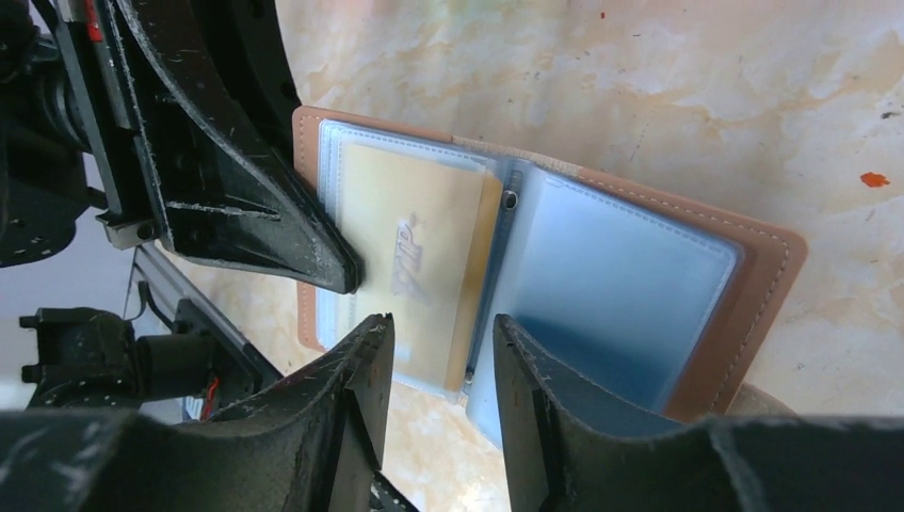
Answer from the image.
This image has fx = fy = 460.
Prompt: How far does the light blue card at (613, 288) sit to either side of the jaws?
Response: Right by 5 cm

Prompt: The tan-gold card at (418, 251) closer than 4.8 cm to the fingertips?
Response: Yes

